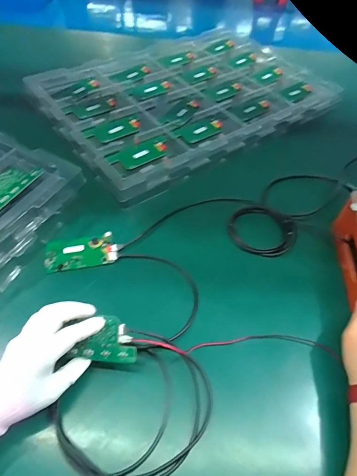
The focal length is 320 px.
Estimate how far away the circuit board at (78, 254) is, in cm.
52.6
